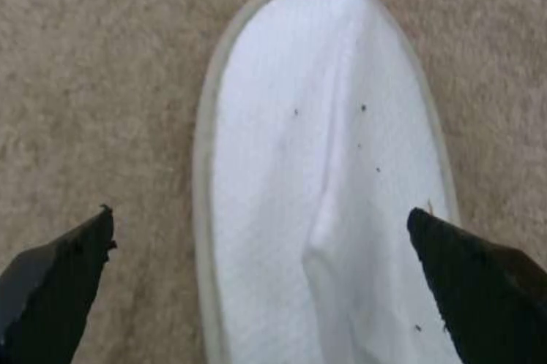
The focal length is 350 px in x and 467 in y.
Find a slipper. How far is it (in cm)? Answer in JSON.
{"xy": [319, 147], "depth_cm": 14.2}
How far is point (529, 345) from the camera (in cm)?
7.8
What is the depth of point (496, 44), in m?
0.182
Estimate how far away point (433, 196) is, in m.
0.147
